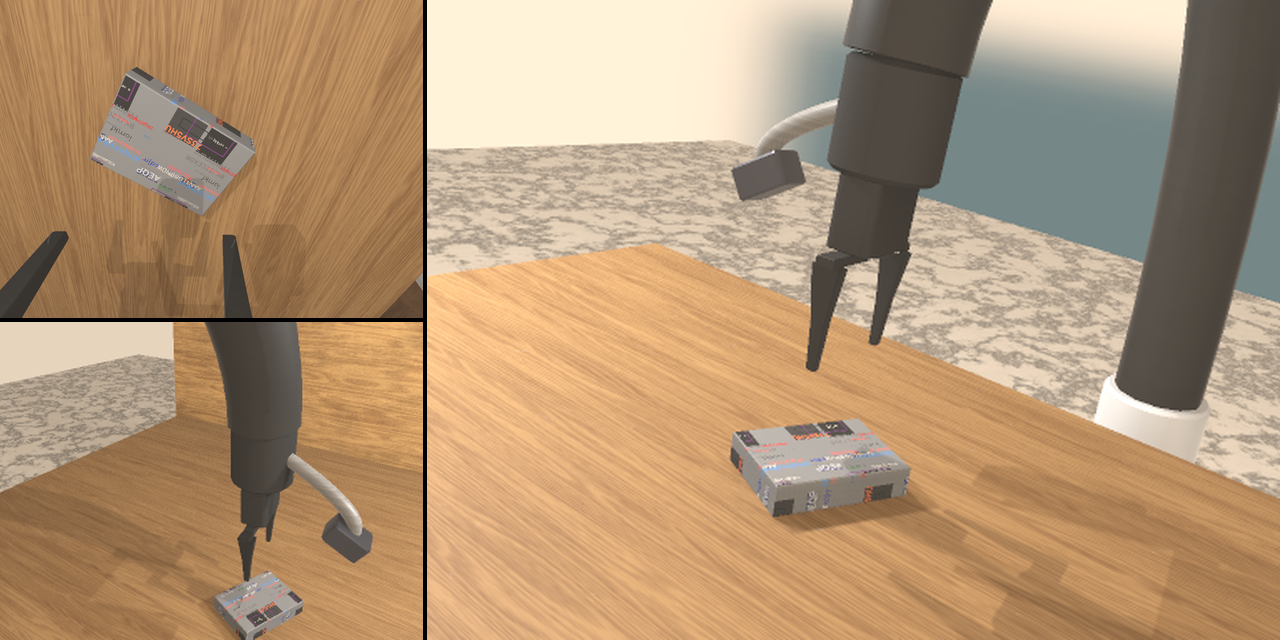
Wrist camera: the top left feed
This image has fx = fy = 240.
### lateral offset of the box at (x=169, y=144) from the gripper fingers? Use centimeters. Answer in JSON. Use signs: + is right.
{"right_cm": 0.2}

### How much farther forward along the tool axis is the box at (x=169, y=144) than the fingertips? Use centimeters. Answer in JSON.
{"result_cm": 6.6}

